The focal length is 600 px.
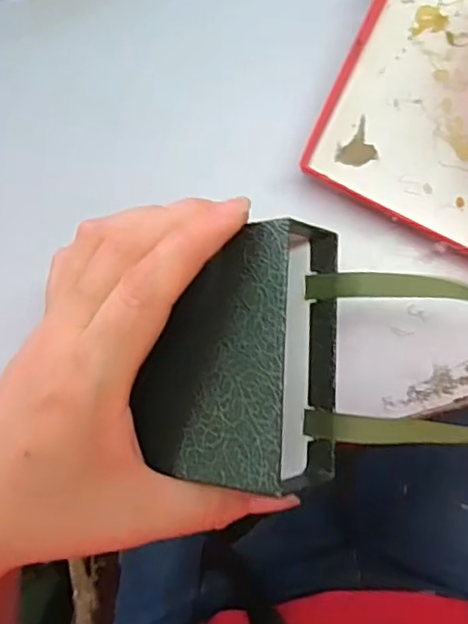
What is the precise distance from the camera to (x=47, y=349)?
22.0cm

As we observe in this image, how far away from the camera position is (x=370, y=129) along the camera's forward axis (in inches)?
11.61

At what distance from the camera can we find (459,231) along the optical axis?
0.940 ft

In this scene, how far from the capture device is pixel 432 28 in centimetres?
28.6

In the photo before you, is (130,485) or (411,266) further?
(411,266)

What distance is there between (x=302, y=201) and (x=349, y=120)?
47 mm

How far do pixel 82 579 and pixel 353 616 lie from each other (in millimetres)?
321

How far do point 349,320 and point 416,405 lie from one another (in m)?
0.053

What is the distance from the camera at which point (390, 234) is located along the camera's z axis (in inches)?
11.61

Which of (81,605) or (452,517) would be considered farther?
(81,605)

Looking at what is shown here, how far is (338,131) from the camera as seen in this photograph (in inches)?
11.66

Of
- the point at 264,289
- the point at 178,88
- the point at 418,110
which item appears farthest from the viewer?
the point at 178,88

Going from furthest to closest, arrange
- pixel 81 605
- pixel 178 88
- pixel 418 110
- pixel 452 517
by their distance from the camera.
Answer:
pixel 81 605
pixel 178 88
pixel 452 517
pixel 418 110

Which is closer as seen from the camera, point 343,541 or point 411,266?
point 411,266

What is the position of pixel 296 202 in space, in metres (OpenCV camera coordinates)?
(0.033, -0.057, 0.307)

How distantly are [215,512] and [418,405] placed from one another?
0.402ft

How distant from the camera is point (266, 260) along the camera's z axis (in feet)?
0.689

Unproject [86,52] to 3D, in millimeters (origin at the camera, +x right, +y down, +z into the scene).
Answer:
(-107, -190, 433)

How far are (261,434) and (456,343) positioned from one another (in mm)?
137

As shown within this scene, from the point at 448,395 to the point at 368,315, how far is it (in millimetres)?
55

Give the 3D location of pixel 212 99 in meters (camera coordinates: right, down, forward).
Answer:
(-0.016, -0.162, 0.447)

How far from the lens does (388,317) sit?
0.978 feet

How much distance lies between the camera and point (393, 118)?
29.3 centimetres
